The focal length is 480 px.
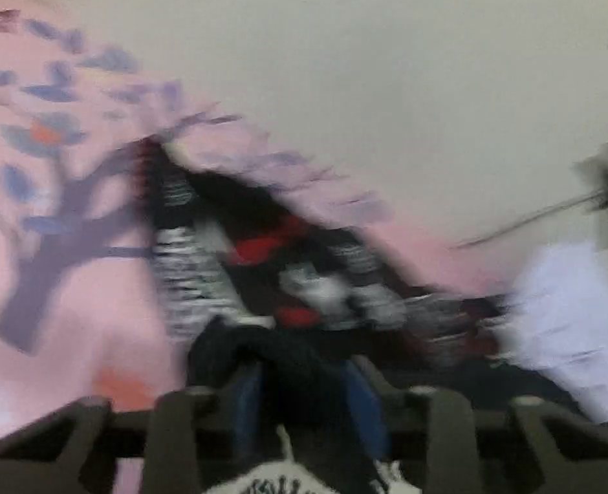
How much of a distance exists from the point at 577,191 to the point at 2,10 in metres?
0.736

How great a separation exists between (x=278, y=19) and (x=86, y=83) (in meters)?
0.198

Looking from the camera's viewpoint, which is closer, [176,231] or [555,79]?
[176,231]

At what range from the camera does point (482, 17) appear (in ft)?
1.489

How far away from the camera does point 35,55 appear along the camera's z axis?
358 millimetres

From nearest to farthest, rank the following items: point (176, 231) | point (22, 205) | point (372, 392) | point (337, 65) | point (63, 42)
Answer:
point (372, 392) < point (22, 205) < point (176, 231) < point (63, 42) < point (337, 65)

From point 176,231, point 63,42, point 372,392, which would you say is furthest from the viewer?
point 63,42

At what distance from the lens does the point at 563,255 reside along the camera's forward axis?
1.784 ft

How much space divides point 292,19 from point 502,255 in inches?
17.02

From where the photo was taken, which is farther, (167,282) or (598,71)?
(598,71)

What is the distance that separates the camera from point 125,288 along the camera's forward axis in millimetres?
254

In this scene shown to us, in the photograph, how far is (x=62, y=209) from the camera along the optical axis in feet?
0.858

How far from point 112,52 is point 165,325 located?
33.9cm

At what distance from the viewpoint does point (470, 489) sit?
0.060 meters

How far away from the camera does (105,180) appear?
1.007 ft

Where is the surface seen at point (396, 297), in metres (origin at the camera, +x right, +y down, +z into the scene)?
(0.071, 0.039, 0.367)

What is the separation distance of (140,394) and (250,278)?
0.358 feet

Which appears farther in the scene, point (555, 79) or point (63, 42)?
point (555, 79)

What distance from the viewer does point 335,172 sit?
0.561 metres

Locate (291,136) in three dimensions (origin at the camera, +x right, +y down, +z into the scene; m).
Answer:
(-0.014, -0.124, 0.529)

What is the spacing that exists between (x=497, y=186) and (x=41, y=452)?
602mm

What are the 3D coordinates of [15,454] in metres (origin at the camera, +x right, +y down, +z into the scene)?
(-0.052, 0.037, 0.069)

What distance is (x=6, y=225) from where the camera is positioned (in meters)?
0.225
